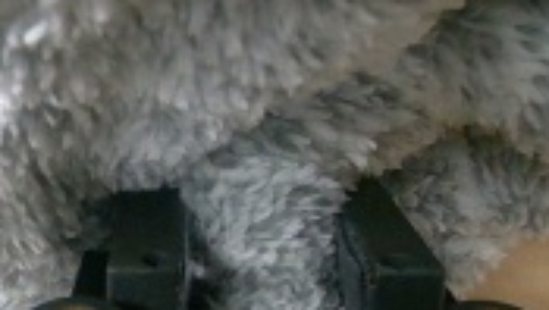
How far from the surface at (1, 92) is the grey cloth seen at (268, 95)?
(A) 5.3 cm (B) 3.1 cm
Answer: B
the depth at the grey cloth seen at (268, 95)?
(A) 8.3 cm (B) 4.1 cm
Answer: A
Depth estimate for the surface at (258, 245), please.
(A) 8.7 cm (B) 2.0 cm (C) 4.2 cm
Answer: A
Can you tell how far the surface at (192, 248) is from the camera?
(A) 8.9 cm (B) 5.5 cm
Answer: A
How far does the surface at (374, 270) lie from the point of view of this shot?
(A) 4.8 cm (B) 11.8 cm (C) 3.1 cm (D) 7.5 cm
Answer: D
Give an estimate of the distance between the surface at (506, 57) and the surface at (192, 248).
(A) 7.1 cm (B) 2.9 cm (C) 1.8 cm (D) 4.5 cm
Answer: D
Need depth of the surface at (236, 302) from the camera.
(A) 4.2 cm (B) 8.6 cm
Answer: B
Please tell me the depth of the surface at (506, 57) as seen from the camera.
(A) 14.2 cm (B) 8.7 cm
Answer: B
